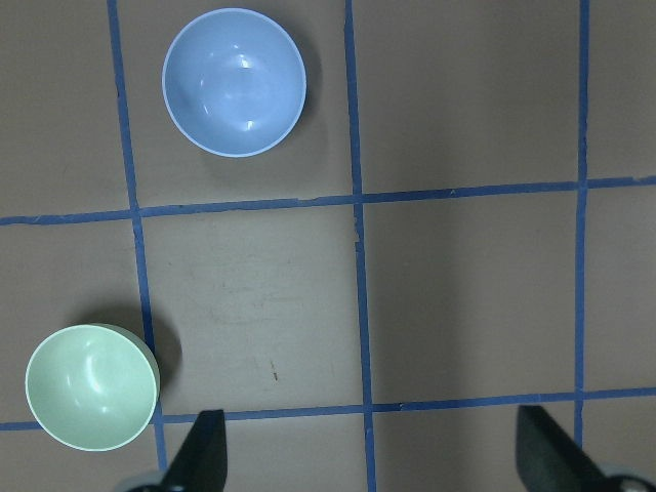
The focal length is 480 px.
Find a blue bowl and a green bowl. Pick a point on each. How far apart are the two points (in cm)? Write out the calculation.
Blue bowl: at (233, 82), depth ~ 48.6 cm
Green bowl: at (90, 387), depth ~ 53.2 cm
Offset across the image ~ 36.7 cm
Depth offset = 53.2 - 48.6 = 4.6 cm
Distance = sqrt(offset across the image**2 + depth offset**2) = sqrt(36.7**2 + 4.6**2) = 37.0 cm
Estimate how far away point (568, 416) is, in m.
0.546
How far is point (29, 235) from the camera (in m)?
0.521
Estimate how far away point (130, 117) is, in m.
0.502
